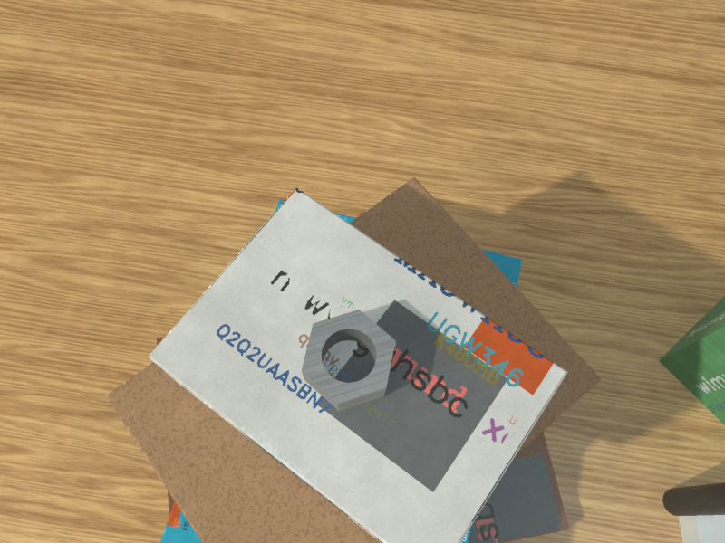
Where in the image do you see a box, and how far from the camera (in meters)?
[393,440], 0.203 meters

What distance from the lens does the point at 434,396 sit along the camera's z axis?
208 mm

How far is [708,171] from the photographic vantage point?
404 millimetres

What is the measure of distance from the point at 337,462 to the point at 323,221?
8.1 centimetres

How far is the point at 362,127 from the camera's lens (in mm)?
409

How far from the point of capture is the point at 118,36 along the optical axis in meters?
0.429

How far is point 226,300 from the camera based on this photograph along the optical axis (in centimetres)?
21.7

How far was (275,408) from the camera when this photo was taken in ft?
0.673

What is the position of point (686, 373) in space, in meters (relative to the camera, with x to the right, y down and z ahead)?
(0.170, 0.053, 0.346)

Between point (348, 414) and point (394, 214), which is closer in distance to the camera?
point (348, 414)

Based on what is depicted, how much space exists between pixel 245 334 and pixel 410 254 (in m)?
0.083

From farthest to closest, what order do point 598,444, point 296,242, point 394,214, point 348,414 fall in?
point 598,444, point 394,214, point 296,242, point 348,414

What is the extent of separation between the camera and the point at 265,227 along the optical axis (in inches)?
8.94

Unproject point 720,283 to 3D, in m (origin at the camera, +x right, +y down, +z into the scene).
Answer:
(0.205, 0.007, 0.378)

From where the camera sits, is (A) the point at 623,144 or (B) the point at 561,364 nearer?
(B) the point at 561,364

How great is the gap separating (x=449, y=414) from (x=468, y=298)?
66 mm

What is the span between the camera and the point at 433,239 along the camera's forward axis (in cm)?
26.9
